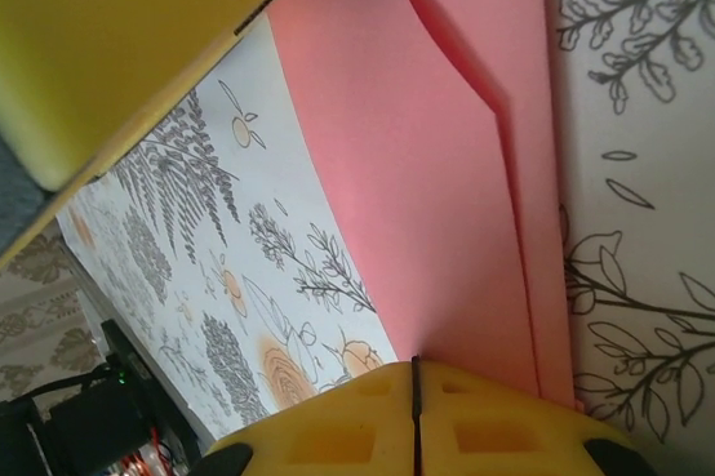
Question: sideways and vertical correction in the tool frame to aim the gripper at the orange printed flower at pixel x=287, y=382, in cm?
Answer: Left: 4.1 cm; down: 5.4 cm.

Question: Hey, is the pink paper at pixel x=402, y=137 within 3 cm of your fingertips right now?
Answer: No.

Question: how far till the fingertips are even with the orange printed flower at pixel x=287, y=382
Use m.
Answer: 0.053 m.

